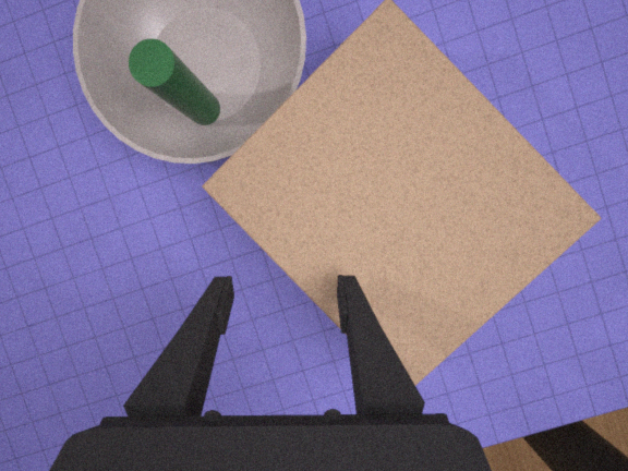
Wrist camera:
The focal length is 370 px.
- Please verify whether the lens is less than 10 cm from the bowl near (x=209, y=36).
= No.
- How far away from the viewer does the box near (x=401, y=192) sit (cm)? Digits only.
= 18.0
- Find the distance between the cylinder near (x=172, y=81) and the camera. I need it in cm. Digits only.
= 17.1
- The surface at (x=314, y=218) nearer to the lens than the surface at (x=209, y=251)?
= Yes.
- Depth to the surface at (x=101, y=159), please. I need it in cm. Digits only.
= 25.0
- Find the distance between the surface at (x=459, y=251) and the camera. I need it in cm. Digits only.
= 18.1
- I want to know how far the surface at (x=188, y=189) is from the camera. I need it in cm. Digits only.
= 24.9
